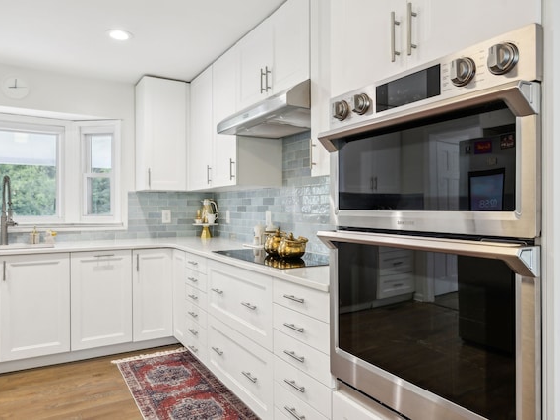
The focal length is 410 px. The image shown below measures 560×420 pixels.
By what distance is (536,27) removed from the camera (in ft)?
2.94

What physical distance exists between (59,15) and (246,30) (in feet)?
3.87

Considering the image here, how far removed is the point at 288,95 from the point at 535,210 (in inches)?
54.5

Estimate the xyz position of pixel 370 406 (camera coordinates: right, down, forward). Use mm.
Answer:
(314, 685, 1418)

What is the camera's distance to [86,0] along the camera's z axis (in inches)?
92.4

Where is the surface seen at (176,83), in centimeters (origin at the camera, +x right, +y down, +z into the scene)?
(-97, -119, 376)

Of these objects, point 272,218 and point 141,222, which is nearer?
point 272,218

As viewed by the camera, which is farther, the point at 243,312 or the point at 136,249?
the point at 136,249

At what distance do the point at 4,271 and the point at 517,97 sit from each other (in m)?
3.34

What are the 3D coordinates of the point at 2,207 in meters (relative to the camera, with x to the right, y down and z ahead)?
(-2.28, -0.02, 3.28)

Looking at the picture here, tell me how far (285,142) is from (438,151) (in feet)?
6.42

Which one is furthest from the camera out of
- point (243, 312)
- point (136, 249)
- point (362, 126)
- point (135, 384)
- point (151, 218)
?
point (151, 218)

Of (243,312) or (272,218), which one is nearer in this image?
(243,312)

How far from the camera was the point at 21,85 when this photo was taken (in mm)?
3408

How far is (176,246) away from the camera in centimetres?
336

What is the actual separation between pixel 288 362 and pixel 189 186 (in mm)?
2332

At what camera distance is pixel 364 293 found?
142 centimetres

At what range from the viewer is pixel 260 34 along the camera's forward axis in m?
2.60

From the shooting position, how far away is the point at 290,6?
2.27 metres

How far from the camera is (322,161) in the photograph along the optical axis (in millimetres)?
2062

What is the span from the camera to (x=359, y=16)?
4.69ft

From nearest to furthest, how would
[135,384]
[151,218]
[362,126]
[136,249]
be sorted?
1. [362,126]
2. [135,384]
3. [136,249]
4. [151,218]

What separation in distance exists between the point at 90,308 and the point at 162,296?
0.58 meters
